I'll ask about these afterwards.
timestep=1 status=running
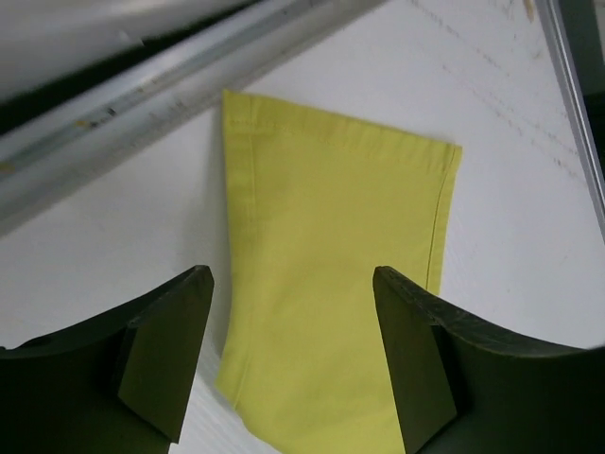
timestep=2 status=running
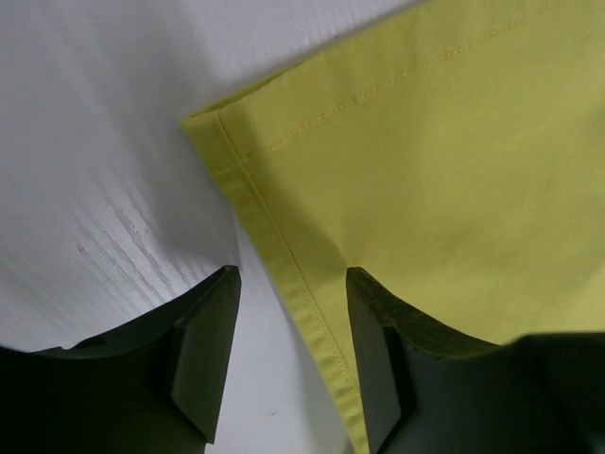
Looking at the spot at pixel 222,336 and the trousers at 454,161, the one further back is the trousers at 454,161.
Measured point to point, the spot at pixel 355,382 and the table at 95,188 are 158 millimetres apart.
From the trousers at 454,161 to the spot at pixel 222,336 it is 113 millimetres.
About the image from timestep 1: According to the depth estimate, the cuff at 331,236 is 244 millimetres from the camera.
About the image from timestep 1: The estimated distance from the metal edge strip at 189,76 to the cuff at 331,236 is 137 millimetres.
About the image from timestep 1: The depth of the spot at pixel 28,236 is 176 millimetres.
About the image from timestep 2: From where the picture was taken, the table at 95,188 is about 122 millimetres away.
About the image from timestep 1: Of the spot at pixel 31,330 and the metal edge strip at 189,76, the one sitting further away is the metal edge strip at 189,76.
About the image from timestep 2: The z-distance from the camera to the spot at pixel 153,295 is 148 millimetres.
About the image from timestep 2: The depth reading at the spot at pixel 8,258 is 126 millimetres.
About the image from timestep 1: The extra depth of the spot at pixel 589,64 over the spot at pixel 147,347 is 271 millimetres.
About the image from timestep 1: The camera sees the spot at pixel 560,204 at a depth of 358 millimetres.
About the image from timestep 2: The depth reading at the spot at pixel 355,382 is 201 millimetres.
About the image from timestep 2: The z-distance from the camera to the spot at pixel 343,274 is 166 millimetres.
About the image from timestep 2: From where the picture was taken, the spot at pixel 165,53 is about 108 millimetres away.
